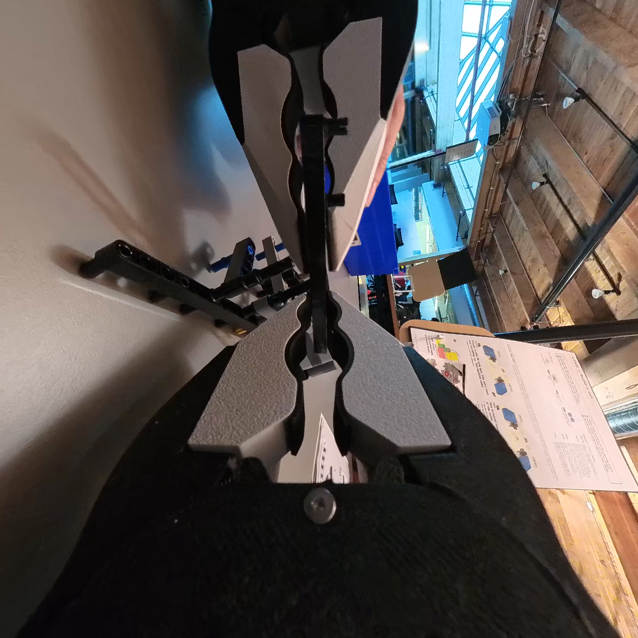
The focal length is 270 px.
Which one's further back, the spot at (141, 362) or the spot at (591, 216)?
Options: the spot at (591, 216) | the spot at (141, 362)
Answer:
the spot at (591, 216)
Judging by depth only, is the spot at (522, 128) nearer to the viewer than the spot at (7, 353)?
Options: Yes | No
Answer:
No
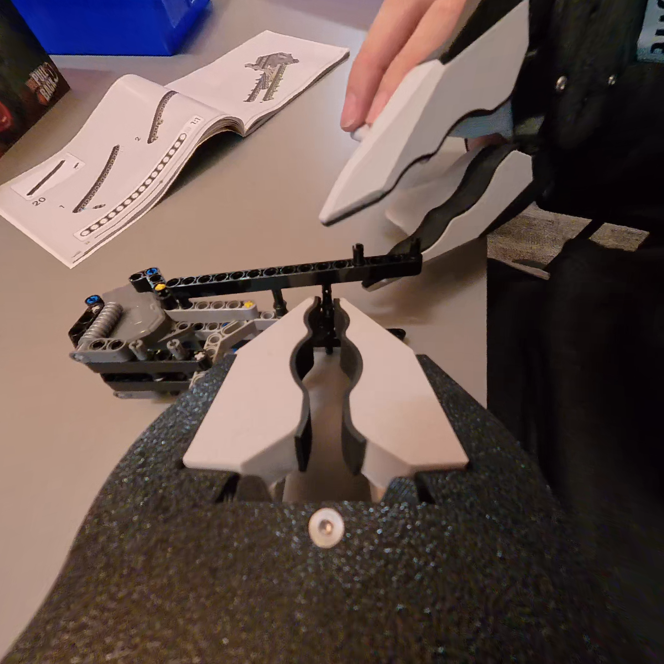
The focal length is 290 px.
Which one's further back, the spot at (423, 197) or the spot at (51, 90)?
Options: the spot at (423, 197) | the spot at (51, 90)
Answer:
the spot at (51, 90)
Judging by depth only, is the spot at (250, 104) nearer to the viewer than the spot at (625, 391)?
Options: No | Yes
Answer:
No
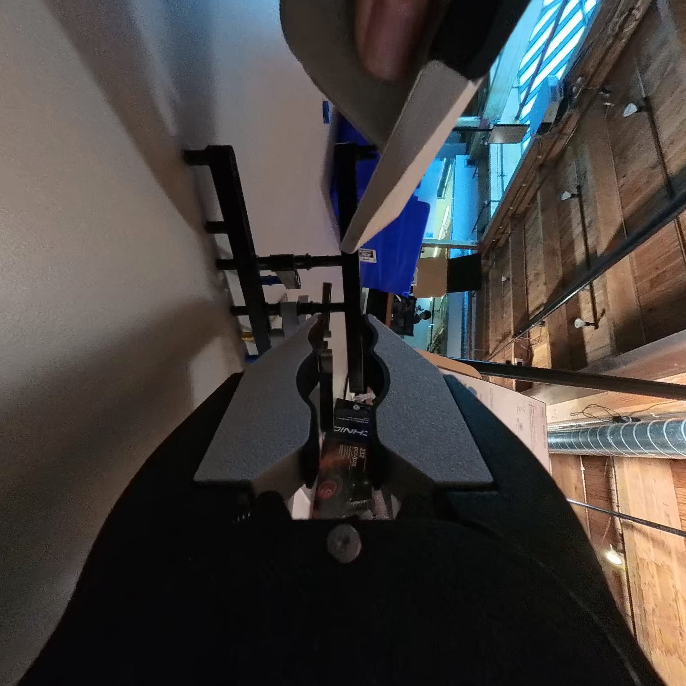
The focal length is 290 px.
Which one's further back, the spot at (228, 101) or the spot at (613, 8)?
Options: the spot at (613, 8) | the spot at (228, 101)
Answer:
the spot at (613, 8)
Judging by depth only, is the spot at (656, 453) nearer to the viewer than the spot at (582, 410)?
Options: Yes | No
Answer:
Yes
